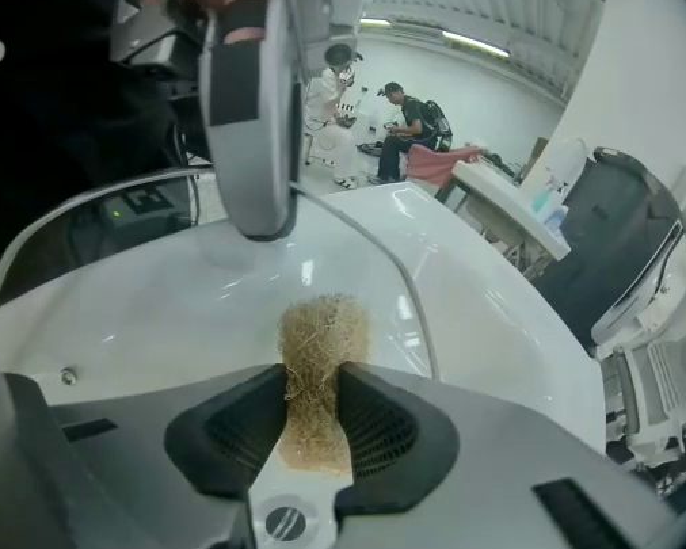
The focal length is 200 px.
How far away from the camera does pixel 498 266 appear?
23.3cm

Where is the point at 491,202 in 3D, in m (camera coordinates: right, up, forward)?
(0.513, 0.235, 0.605)

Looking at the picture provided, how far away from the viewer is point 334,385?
0.323ft

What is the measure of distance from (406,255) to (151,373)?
0.228 m

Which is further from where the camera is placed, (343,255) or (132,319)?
(343,255)

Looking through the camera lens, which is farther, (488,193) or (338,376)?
(488,193)

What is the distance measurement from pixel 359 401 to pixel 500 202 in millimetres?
762

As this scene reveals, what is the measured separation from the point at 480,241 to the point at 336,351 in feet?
0.835

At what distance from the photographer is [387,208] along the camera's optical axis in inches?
9.11

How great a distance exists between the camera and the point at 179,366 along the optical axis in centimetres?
9.1

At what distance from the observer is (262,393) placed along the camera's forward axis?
80 mm

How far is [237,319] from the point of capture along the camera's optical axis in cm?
11.7

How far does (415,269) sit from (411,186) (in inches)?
5.71

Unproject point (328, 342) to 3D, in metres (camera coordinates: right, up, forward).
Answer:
(-0.007, -0.034, 0.100)

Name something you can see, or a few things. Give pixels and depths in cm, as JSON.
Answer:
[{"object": "tan fibre scrubber", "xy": [323, 339], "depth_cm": 10.0}]

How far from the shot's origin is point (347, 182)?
2.025 meters

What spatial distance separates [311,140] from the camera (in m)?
1.897
